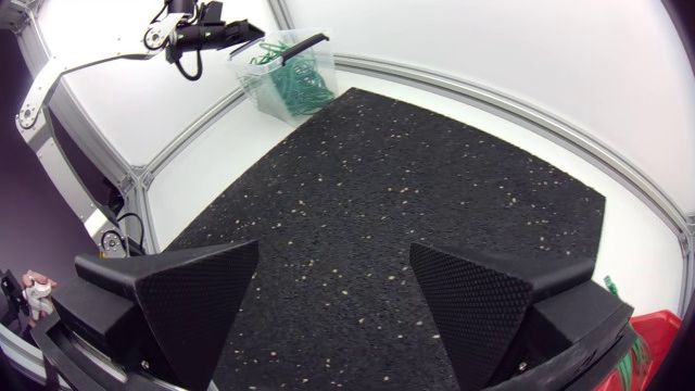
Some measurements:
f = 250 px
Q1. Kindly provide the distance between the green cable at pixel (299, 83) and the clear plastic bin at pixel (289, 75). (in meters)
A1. 0.033 meters

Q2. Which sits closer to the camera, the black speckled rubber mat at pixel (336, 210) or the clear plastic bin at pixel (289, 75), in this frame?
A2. the black speckled rubber mat

